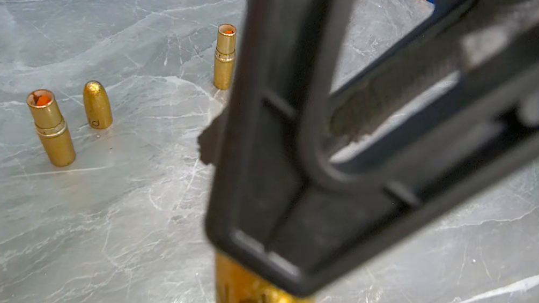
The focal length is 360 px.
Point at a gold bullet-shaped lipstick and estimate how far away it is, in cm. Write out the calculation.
Location: (52, 128)
Opposite edges: (35, 90), (68, 164)
Size in the image = √((68 - 35)² + (164 - 90)²) = 81 px
Real size ≈ 5.7 cm
Distance from the camera = focal length × real size / size in the image = 360 × 5.7 / 81 = 25.3 cm
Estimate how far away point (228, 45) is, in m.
0.319
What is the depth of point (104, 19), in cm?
38.5
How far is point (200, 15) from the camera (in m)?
0.421
